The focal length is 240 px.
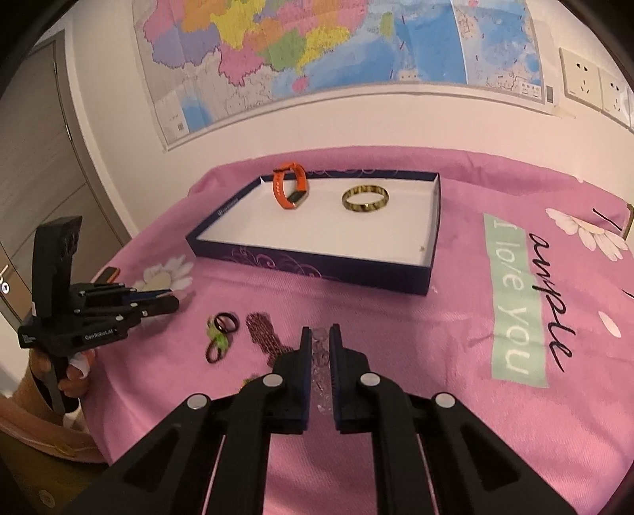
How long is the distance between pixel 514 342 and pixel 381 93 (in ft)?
1.24

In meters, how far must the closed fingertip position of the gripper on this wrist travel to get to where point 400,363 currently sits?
0.06

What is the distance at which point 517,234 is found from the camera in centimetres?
19.3

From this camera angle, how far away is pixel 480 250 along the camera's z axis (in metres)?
0.20

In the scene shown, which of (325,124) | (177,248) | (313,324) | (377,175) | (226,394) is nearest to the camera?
(226,394)

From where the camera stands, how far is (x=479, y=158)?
0.930ft

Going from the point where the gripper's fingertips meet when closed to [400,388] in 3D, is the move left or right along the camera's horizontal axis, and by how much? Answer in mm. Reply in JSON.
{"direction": "right", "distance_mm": 27}

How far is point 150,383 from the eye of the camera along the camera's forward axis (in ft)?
0.55

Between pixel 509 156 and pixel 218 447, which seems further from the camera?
pixel 509 156

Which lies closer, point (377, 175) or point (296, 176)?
point (377, 175)

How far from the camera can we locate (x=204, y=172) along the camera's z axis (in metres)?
0.59

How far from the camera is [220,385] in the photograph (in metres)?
0.16

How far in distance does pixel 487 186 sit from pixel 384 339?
311 mm

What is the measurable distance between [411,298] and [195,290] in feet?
0.74

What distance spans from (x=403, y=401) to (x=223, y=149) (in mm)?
617

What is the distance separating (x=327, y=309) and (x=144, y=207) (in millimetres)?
1142

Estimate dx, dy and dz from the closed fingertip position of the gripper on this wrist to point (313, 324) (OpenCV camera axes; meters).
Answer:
(-0.005, 0.003, 0.060)

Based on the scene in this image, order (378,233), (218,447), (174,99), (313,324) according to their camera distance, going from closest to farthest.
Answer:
(218,447) < (313,324) < (378,233) < (174,99)

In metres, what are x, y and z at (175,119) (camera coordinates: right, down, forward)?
(-0.393, -0.426, 0.485)

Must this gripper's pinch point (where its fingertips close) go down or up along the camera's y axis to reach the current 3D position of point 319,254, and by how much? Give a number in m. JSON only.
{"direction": "up", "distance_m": 0.053}

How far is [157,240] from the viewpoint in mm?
393

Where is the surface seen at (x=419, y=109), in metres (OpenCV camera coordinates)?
(0.158, -0.257, 0.291)

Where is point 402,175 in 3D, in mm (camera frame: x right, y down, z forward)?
(114, -133, 296)

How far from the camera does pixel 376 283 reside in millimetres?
196

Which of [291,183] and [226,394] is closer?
[226,394]

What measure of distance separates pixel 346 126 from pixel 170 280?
370 mm

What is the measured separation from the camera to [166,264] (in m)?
0.32
